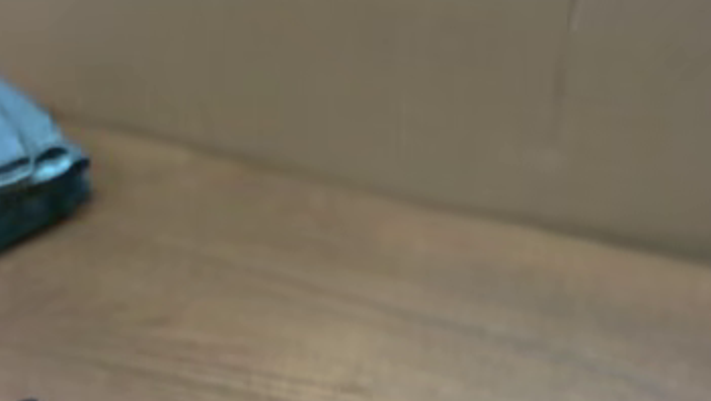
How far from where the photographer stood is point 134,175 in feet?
2.56

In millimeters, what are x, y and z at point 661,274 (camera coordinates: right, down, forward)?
(284, 68, 602)

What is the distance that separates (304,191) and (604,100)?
0.33m

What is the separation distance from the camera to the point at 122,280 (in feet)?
2.04

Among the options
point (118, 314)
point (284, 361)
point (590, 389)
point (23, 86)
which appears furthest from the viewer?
point (23, 86)

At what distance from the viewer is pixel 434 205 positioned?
706 millimetres

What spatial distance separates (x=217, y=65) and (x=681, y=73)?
0.46m

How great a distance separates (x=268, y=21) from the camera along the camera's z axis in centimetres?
65.5

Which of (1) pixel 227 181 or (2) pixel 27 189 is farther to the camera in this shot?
(1) pixel 227 181

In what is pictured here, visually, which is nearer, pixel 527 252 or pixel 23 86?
pixel 527 252

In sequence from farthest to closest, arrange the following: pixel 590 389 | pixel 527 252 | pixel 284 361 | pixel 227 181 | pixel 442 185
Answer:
pixel 227 181, pixel 442 185, pixel 527 252, pixel 284 361, pixel 590 389

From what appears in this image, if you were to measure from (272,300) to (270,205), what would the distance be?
0.15 m

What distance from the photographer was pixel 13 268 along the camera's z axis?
0.64m

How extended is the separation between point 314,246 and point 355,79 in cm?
16.9

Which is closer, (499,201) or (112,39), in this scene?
(499,201)

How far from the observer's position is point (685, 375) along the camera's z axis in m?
0.50

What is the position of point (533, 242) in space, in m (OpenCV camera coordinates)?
(0.177, 0.041, 0.650)

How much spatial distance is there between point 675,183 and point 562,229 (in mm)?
120

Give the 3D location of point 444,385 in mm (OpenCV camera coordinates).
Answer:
(69, 143, 506)

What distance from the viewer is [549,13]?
53.2cm

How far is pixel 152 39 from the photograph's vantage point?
0.75 m

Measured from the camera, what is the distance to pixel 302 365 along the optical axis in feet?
1.73

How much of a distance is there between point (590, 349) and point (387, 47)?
0.32 m
